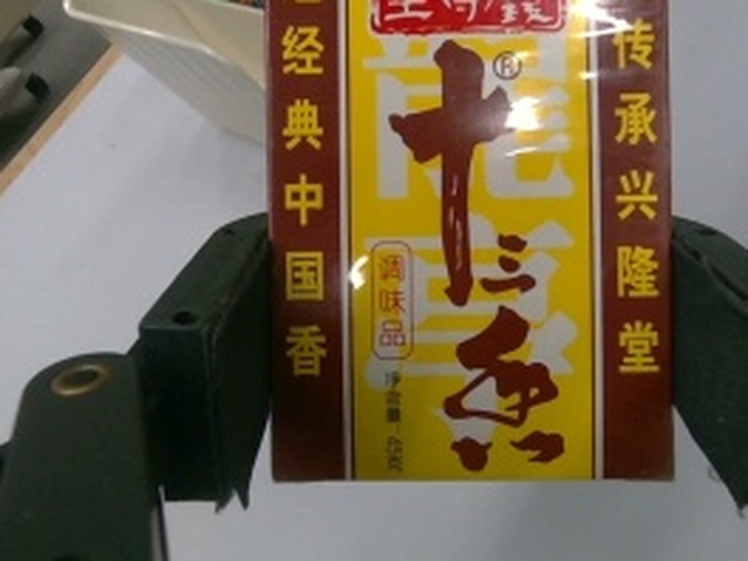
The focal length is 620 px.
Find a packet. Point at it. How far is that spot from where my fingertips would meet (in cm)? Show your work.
Where the fingertips would meet: pixel (452, 262), depth ~ 11.4 cm
Packet: pixel (468, 12), depth ~ 8.1 cm
Ahead = object depth - fingertip depth = 8.1 - 11.4 = -3.3 cm
Right of the fingertips ~ -0.1 cm
Down from the fingertips ~ -3.5 cm
Straight-line distance = sqrt(ahead**2 + right**2 + down**2) = sqrt((-3.3)**2 + (-0.1)**2 + (-3.5)**2) = 4.8 cm
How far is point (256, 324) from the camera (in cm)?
7.7
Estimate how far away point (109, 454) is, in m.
0.050
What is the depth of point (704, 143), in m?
0.216
